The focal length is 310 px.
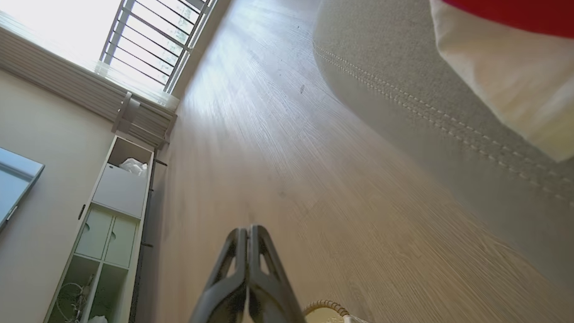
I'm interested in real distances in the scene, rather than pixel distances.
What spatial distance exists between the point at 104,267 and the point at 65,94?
278.1 centimetres

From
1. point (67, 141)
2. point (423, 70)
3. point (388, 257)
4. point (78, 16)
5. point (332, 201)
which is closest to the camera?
point (423, 70)

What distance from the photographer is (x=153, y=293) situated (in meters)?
1.692

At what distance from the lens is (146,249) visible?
2.201 meters

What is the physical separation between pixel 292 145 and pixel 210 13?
306.0cm

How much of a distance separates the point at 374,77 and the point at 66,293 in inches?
69.25

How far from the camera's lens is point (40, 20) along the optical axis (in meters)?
3.300

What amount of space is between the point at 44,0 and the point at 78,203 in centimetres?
253.8

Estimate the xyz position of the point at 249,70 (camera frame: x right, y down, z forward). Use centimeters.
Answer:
(-22.2, -52.8, 188.9)

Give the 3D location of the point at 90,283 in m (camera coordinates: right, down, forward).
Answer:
(-1.007, 0.631, 1.476)

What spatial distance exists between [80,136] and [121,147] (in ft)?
2.490

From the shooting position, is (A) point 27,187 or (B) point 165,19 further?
(B) point 165,19

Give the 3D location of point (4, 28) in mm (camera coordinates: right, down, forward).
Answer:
(-2892, -1387, 2969)

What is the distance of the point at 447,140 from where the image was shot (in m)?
0.221

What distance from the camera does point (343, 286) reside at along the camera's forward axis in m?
0.662

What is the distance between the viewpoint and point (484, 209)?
8.89 inches

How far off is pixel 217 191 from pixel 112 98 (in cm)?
276.3

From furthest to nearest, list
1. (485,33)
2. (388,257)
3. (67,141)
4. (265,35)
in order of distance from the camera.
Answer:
1. (67,141)
2. (265,35)
3. (388,257)
4. (485,33)

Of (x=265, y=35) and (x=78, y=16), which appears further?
(x=78, y=16)

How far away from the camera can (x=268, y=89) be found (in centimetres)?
150.9

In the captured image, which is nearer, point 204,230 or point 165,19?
point 204,230

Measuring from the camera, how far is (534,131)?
16.6 centimetres

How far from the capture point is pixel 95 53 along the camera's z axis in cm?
358.2
